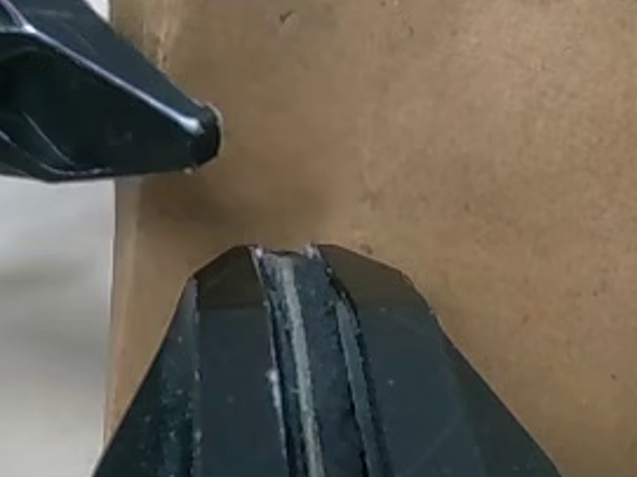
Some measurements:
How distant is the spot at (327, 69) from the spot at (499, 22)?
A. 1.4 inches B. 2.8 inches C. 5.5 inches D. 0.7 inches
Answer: D
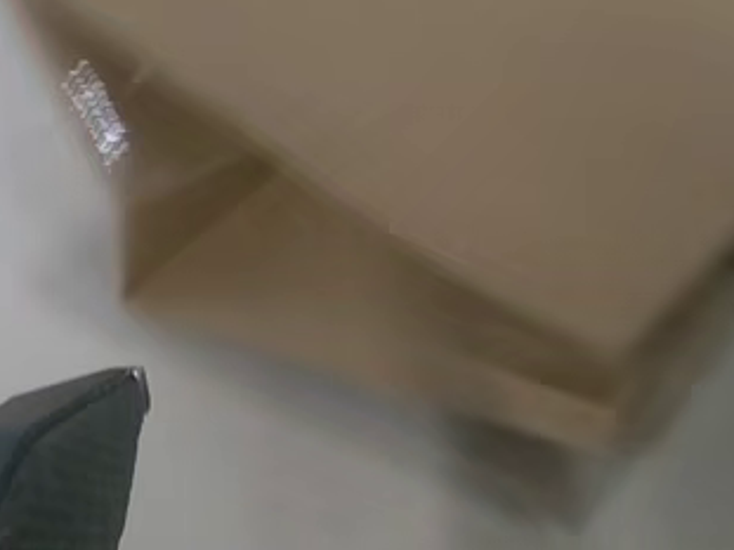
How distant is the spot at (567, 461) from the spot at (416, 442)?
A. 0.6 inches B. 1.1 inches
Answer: B
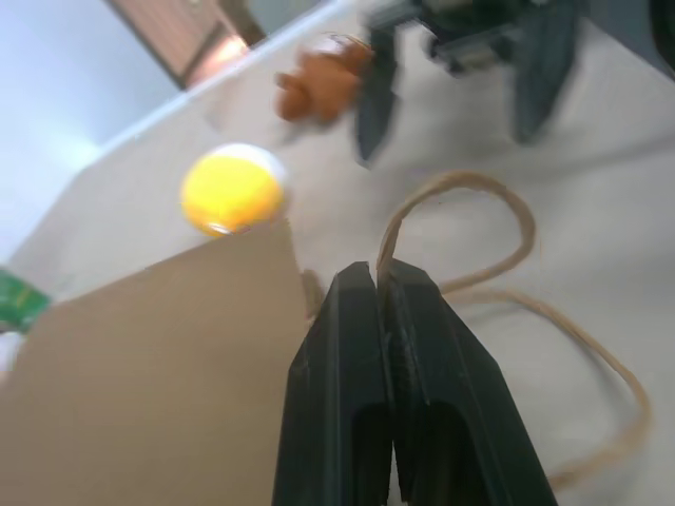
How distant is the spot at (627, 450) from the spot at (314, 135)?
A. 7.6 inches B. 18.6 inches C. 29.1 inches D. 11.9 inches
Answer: D
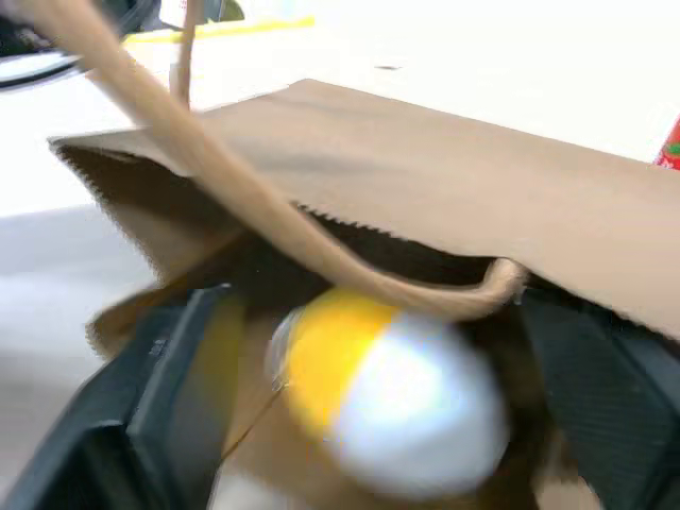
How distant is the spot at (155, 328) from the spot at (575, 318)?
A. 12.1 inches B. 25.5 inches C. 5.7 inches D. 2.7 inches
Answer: D
